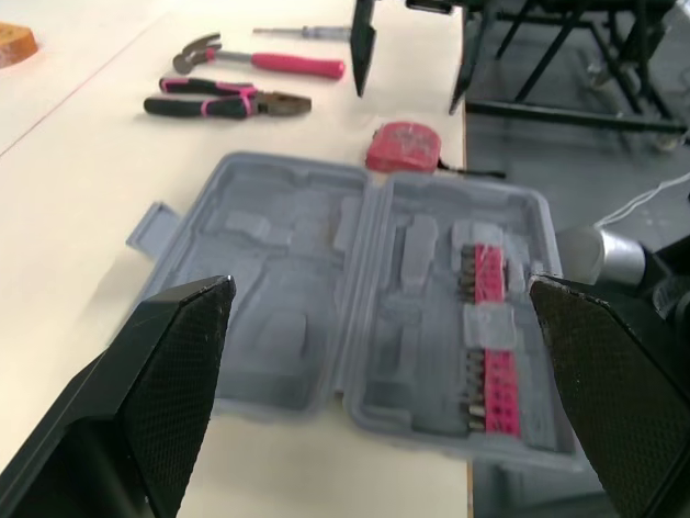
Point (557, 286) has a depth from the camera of 9.1 centimeters.
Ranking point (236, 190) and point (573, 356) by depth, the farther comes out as point (236, 190).
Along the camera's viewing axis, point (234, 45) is 49.7 centimeters out.
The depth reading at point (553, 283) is 9.3 centimeters.
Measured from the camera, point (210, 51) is 46.6 centimeters away.
